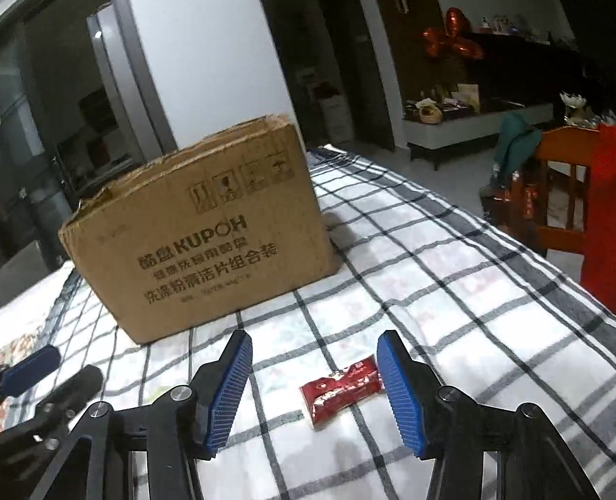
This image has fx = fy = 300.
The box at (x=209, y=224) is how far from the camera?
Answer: 0.231 meters.
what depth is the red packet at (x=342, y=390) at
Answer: 0.169 meters.
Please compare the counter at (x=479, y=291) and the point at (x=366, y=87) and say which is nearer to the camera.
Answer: The counter at (x=479, y=291).
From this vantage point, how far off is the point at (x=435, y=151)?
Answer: 2.190 meters.
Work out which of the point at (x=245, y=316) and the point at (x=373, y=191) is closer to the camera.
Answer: The point at (x=245, y=316).
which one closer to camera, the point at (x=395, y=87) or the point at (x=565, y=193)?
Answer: The point at (x=565, y=193).
